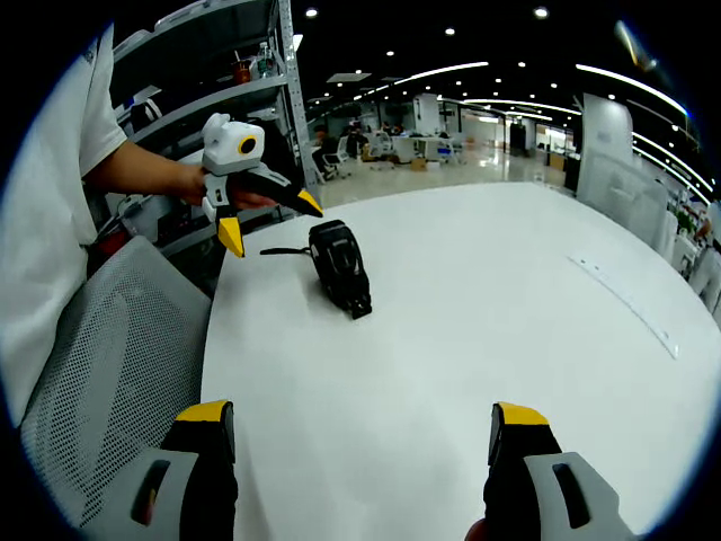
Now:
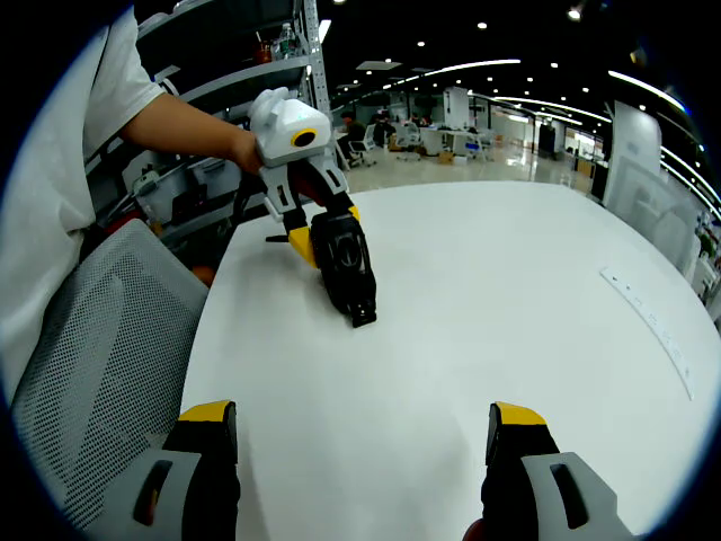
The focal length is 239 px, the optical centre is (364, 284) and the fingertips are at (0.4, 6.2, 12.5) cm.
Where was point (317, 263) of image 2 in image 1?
[316, 267]
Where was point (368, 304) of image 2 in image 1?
[363, 298]
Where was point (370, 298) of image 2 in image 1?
[364, 293]
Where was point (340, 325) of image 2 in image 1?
[340, 319]
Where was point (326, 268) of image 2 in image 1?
[324, 272]
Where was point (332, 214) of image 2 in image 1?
[328, 225]
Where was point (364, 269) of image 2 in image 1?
[358, 270]
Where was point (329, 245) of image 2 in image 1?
[328, 250]
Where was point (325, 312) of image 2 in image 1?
[325, 310]
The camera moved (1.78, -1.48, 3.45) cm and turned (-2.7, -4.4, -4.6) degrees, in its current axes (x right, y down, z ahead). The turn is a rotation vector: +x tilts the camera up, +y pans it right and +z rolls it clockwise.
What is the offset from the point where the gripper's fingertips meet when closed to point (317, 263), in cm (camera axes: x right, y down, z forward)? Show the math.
Match in image 1: (316, 267)
Lens distortion: small
Corrected for the turn = (316, 267) rotated by (2.7, 4.4, 4.6) degrees = (337, 253)
Disparity in x = 337 − 317 = 20 px
Pixels from centre = 337 − 364 = -27 px
Depth = (focal length × move right − pixels from centre × move ahead) ÷ disparity = (239 × 1.78 − (-27) × 3.45) ÷ 20 = (425.42 − (-93.15)) ÷ 20 = 518.57 ÷ 20 = 25.9 cm
Right of the camera ≈ -5.2 cm
Down from the camera ≈ -2.4 cm
Offset = (right, down, depth) − fingertips = (-5.2, -2.4, 25.9) − (0.4, 6.2, 12.5) = (-5.6, -8.6, 13.4) cm
Between the fingers? no
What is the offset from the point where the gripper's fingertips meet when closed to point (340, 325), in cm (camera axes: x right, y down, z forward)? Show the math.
Match in image 1: (340, 319)
Lens distortion: small
Corrected for the turn = (340, 319) rotated by (2.7, 4.4, 4.6) degrees = (356, 306)
Disparity in y = 306 − 325 = -19 px
Pixels from centre = 306 − 284 = 22 px
Depth = (focal length × move down − pixels from centre × move ahead) ÷ disparity = (239 × (-1.48) − 22 × 3.45) ÷ (-19) = (-353.72 − 75.9) ÷ (-19) = -429.62 ÷ (-19) = 22.6 cm
Right of the camera = (x − centre x) × depth ÷ focal length = (340 − 364) × 22.6 ÷ 239 = -2.3 cm
Down from the camera = (y − centre y) × depth ÷ focal length = (325 − 284) × 22.6 ÷ 239 = 3.9 cm
Offset = (right, down, depth) − fingertips = (-2.3, 3.9, 22.6) − (0.4, 6.2, 12.5) = (-2.7, -2.3, 10.1) cm
Between the fingers? no
